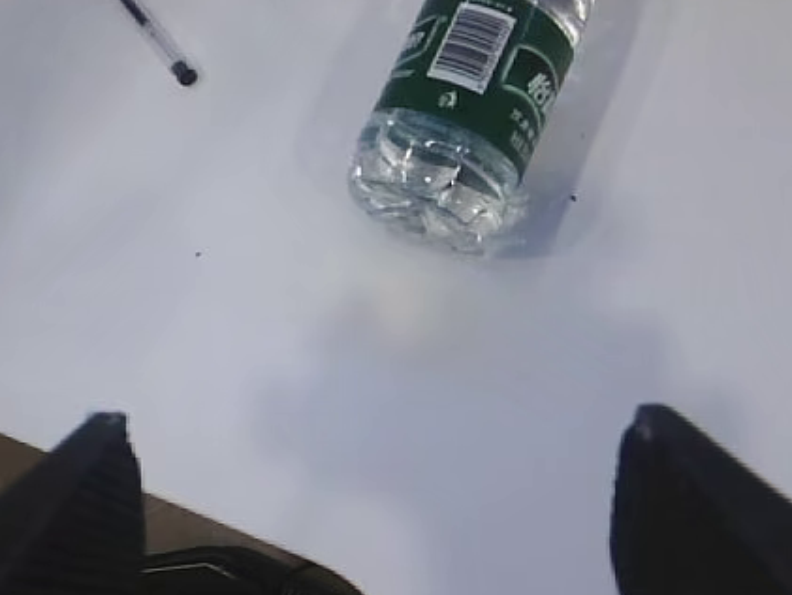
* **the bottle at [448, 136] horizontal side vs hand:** right
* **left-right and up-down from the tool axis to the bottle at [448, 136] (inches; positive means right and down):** [1.2, 1.0]
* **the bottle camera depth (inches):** 12.3
